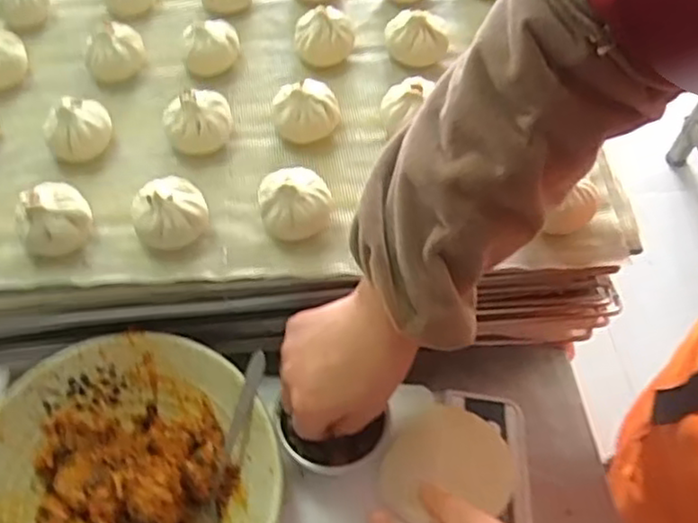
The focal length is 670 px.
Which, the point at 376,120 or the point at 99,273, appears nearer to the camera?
the point at 99,273

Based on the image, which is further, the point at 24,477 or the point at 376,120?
the point at 376,120

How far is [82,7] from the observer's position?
625 mm

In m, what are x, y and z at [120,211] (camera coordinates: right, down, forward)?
(-0.182, -0.040, 0.518)

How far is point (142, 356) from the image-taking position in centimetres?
52.5

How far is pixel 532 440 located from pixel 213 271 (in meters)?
0.30

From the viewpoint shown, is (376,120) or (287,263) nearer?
(287,263)

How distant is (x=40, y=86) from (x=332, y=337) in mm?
375

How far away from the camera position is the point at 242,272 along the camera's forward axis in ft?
1.63

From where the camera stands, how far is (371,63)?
2.008 ft

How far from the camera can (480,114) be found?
367 mm

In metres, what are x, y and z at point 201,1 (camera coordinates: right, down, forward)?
(-0.145, -0.256, 0.629)

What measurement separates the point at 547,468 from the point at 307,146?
1.055 ft

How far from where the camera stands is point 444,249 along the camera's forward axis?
393mm

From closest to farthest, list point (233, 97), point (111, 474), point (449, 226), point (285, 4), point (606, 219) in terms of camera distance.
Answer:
point (449, 226) < point (111, 474) < point (606, 219) < point (233, 97) < point (285, 4)

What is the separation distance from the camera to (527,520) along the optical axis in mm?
515

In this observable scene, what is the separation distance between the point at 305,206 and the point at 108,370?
0.674ft

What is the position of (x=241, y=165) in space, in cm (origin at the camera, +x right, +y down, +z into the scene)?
(-9.0, -8.0, 54.5)

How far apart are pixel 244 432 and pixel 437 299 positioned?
0.647ft

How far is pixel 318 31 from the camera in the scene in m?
0.58

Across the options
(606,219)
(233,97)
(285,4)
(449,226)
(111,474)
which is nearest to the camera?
(449,226)

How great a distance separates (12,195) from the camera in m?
0.52

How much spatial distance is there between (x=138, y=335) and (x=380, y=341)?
0.659ft
